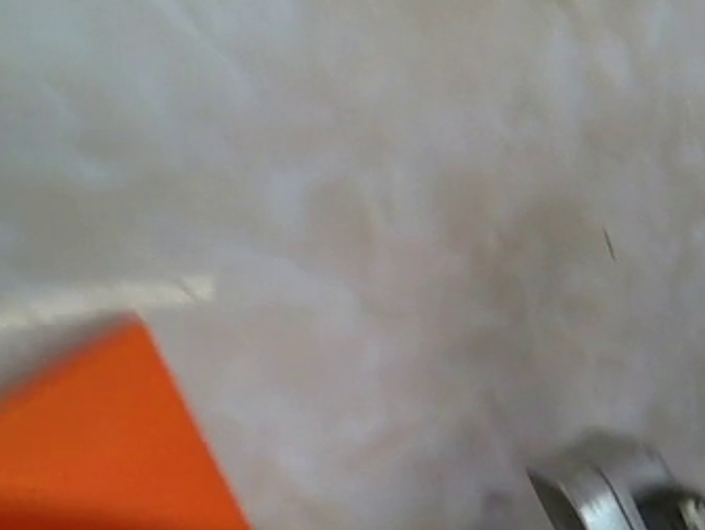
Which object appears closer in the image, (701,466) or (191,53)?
(191,53)

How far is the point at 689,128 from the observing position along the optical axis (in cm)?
30.5

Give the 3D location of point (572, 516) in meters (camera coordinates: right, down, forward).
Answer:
(0.047, 0.054, 0.170)

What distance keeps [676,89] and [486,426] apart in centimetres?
15.6

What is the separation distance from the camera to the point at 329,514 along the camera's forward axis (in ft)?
0.601

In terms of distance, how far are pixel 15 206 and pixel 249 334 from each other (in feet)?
0.170

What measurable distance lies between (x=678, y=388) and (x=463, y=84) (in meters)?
0.151

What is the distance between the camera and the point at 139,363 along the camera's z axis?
15.5cm

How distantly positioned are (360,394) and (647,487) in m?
0.067

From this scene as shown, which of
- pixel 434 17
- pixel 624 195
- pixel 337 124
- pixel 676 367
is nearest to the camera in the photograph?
pixel 337 124

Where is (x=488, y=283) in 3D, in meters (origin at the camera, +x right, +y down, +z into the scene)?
(0.037, 0.005, 0.224)

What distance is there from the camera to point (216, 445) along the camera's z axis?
165 mm

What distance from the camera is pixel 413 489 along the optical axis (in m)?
0.201

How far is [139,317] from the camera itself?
0.512 feet

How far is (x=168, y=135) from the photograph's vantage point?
162mm

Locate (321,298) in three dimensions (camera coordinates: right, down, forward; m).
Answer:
(-0.007, 0.008, 0.185)

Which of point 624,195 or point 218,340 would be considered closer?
point 218,340

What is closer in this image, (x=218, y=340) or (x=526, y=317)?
(x=218, y=340)

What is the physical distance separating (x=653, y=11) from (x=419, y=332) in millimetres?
161

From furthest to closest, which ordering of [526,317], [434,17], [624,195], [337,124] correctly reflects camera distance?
[624,195] → [526,317] → [434,17] → [337,124]

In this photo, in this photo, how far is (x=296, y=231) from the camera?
0.181m

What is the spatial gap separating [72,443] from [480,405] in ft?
0.369

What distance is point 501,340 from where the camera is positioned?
227 millimetres
